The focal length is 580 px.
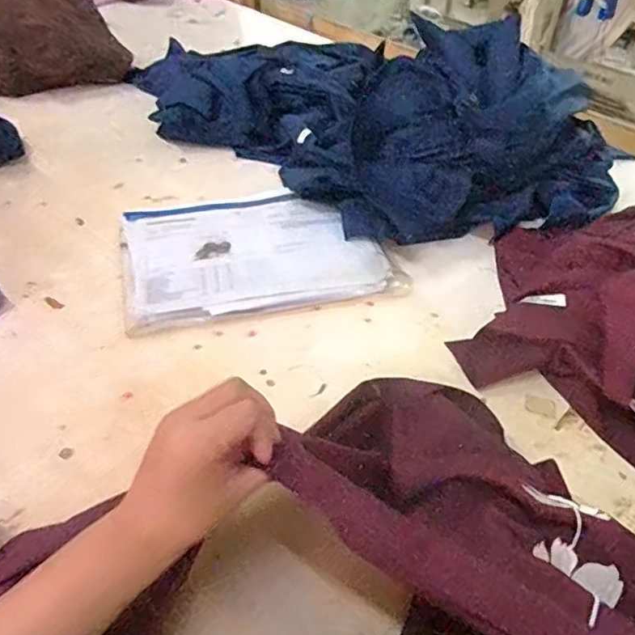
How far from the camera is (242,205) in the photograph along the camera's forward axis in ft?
2.770

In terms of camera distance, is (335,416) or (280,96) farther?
(280,96)

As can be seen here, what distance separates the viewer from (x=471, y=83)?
0.787 metres

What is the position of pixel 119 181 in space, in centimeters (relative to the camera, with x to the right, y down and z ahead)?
(-29.0, -20.1, 88.8)

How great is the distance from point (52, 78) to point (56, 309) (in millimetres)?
738

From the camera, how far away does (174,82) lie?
3.559 ft

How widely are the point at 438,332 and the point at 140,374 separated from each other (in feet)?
1.088

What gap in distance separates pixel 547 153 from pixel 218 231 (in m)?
0.523

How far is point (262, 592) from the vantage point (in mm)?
434

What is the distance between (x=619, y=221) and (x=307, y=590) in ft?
2.181

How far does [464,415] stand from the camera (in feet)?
1.784

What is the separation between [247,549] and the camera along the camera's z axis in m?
0.449

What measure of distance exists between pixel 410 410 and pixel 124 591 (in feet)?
0.926

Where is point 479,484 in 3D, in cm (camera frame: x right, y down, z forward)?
(12.7, 13.0, 44.8)

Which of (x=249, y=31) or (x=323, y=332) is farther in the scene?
(x=249, y=31)

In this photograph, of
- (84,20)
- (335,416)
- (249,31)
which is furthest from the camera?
(249,31)

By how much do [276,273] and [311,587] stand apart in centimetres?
37.4

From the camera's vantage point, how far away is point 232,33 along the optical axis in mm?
1711

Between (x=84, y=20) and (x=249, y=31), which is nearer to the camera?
(x=84, y=20)

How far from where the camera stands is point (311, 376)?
609 millimetres

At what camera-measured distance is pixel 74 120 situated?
40.92 inches

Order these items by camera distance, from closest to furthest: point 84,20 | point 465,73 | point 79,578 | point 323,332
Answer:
1. point 79,578
2. point 323,332
3. point 465,73
4. point 84,20

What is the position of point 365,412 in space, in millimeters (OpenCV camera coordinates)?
(45, 87, 537)
